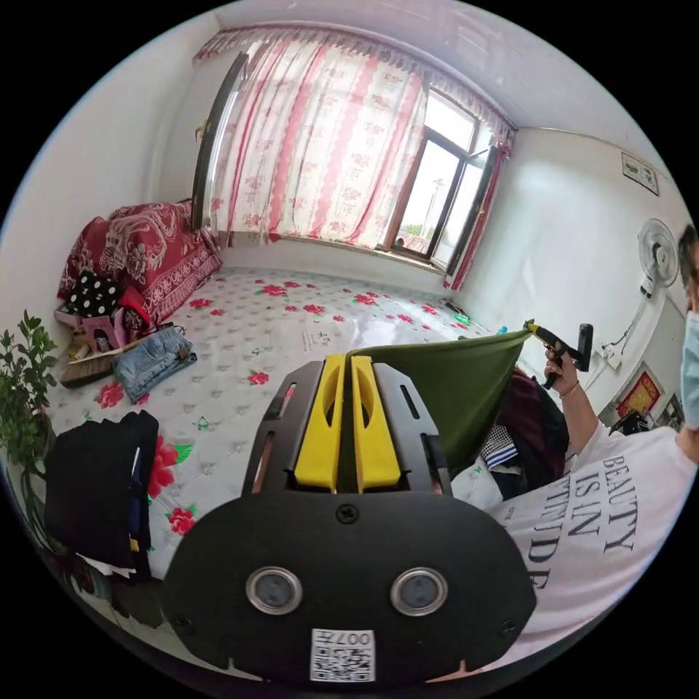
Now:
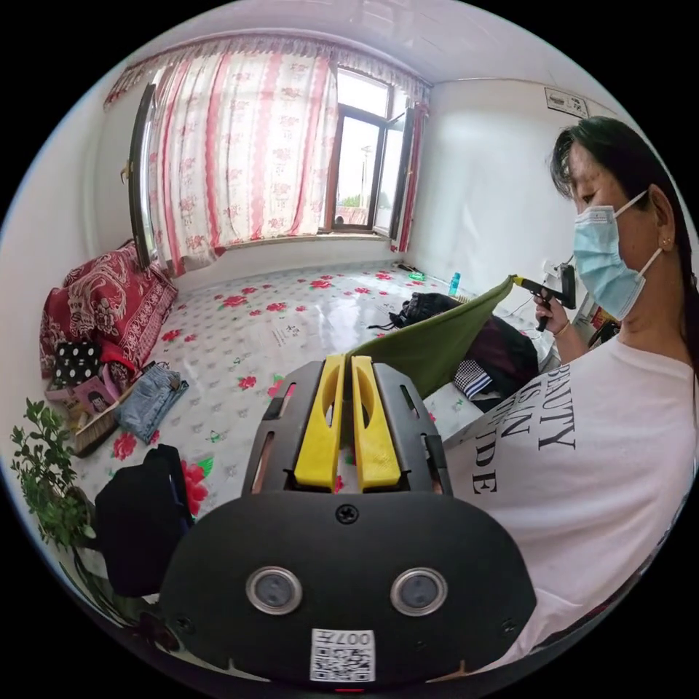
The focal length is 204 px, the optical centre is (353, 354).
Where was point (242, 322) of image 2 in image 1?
[274, 314]
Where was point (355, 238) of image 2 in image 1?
[411, 264]
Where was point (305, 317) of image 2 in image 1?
[340, 329]
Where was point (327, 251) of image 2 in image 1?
[380, 269]
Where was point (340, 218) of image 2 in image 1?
[401, 240]
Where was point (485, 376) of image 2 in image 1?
[511, 447]
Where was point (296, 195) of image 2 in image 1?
[364, 205]
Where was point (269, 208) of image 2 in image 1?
[334, 210]
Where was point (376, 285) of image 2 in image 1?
[421, 316]
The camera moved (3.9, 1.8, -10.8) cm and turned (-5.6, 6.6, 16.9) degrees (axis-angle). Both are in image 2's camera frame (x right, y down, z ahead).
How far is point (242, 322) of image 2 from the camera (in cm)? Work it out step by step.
In image 1: (274, 314)
Lens distortion: too large to triangulate
Depth ≈ 125.9 cm
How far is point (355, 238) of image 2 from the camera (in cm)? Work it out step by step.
In image 1: (411, 264)
Lens distortion: too large to triangulate
Depth ≈ 214.8 cm
